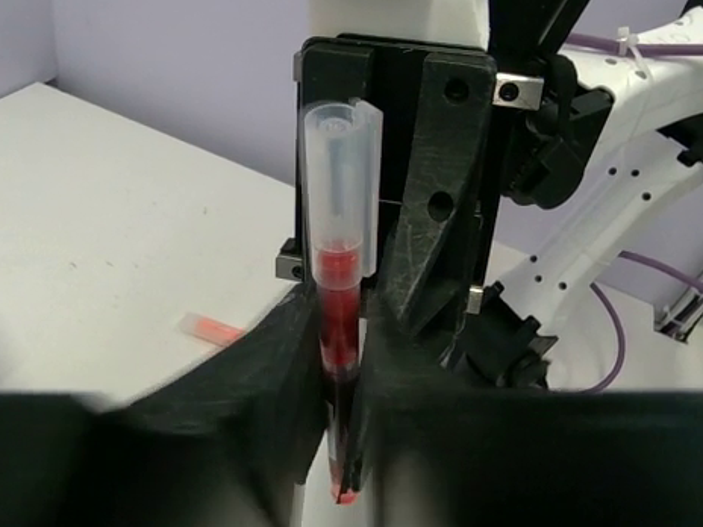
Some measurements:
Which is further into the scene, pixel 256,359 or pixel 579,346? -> pixel 579,346
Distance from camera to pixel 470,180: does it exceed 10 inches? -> no
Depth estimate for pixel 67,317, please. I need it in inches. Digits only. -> 23.9
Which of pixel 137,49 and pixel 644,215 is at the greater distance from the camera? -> pixel 137,49
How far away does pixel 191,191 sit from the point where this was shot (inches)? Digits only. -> 31.6
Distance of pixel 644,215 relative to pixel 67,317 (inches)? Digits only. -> 21.7
